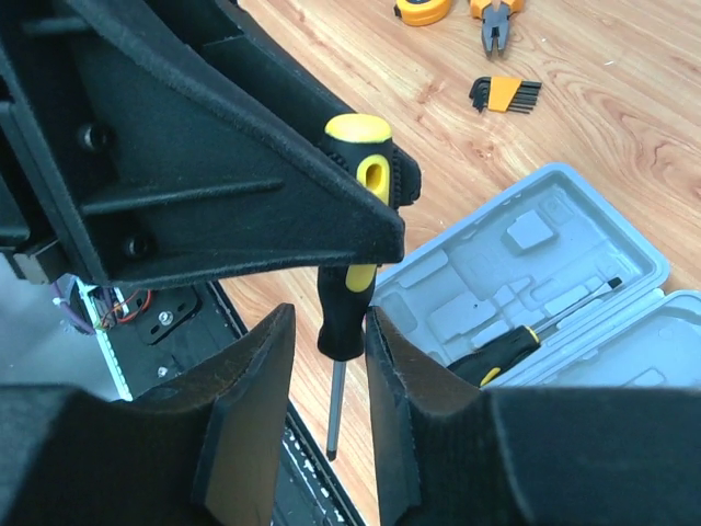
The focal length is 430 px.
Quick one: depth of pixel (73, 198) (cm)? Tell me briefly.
Looks like 9.9 cm.
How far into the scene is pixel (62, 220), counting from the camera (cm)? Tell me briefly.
Approximately 10.3 cm.
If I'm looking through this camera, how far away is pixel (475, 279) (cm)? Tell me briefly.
It's about 34.4 cm away.
